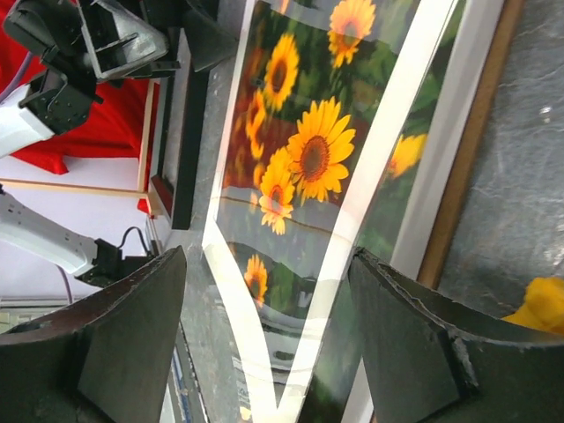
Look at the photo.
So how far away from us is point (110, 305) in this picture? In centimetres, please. 9 cm
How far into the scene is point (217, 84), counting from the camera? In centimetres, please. 46 cm
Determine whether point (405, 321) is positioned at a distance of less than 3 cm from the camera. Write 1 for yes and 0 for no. 0
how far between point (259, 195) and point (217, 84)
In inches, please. 9 in
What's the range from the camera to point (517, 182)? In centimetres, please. 12 cm
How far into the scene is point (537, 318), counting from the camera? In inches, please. 4 in
